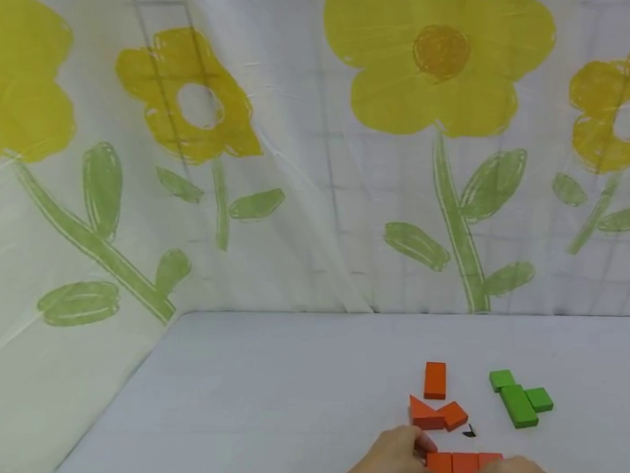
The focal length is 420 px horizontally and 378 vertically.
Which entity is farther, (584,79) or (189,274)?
(189,274)

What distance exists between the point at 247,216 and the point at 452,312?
0.380 metres

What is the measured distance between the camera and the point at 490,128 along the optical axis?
20.49 inches

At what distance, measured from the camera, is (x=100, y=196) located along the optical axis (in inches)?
25.16

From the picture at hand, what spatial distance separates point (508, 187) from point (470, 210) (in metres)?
0.068

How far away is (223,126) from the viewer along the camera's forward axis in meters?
0.592

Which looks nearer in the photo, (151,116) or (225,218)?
(151,116)

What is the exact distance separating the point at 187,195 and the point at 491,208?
0.439 m

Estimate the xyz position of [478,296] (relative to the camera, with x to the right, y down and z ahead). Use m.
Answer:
(0.275, 0.114, 0.674)

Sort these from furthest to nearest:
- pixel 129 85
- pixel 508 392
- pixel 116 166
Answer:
pixel 116 166 > pixel 129 85 > pixel 508 392

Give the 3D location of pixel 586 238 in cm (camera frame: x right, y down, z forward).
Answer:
(41.1, 0.4, 57.0)

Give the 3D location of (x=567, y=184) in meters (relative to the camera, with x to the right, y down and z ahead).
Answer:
(0.361, -0.085, 0.548)

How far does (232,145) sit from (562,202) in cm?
47.8

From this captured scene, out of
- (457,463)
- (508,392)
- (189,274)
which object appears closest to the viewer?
(457,463)

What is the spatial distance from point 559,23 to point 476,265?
38.6cm

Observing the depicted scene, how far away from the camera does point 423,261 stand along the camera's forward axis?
65.2 centimetres

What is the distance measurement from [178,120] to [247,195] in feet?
0.449

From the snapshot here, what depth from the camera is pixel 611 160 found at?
507 mm

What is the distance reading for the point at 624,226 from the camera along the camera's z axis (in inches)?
21.31

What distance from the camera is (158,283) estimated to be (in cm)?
74.7

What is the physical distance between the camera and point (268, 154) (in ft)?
1.948

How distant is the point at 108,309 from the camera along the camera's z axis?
0.650 meters

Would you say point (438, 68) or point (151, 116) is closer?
point (438, 68)
